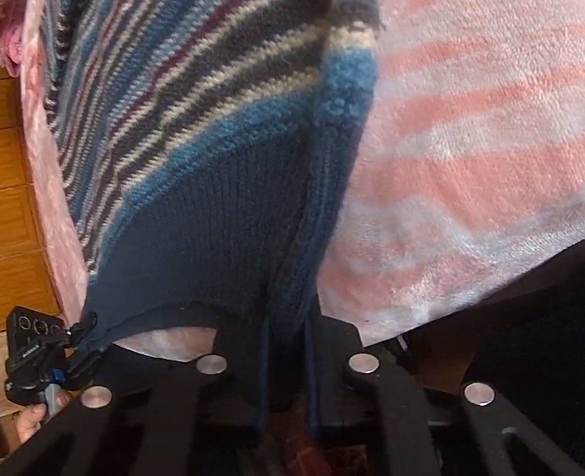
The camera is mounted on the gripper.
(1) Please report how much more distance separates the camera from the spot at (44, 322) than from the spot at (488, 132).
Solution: approx. 33.4 centimetres
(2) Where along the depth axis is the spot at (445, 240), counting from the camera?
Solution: approx. 9.6 centimetres
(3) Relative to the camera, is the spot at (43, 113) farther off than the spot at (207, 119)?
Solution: yes
